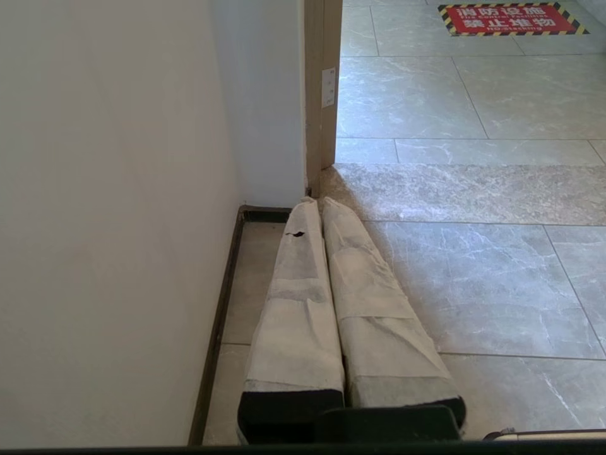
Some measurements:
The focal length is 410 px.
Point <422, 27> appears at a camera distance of 199 cm.
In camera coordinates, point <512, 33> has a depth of 192 cm.
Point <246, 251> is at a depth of 102 cm.
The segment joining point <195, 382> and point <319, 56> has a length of 70 cm.
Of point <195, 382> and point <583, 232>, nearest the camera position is point <195, 382>.
